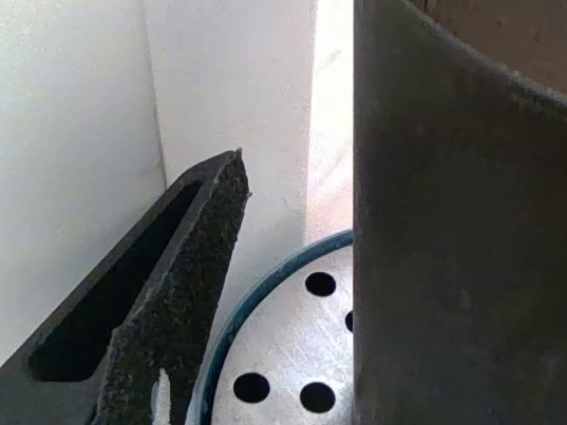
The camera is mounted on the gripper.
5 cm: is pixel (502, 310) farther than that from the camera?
yes
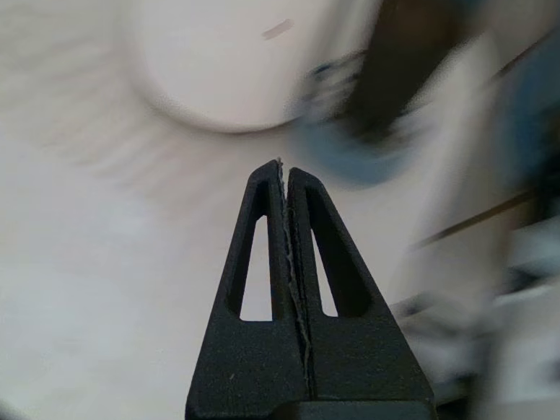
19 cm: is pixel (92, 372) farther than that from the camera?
yes
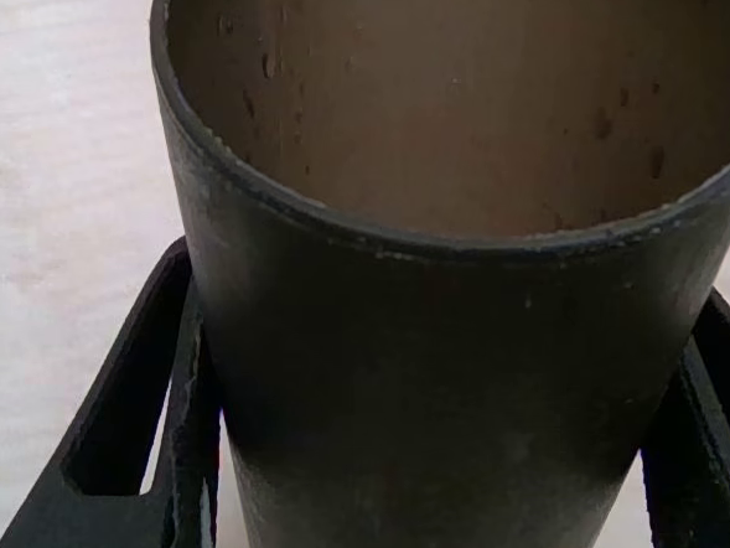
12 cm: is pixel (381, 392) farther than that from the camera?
no
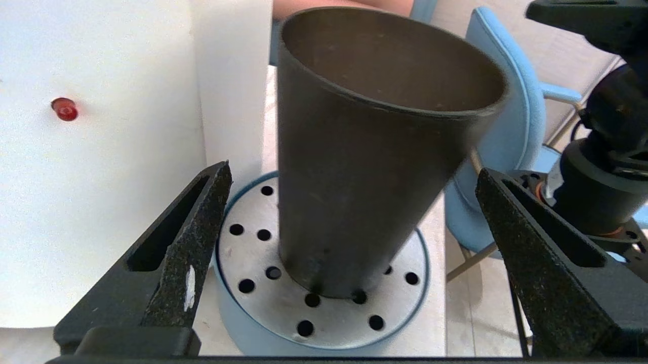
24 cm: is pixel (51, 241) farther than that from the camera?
no
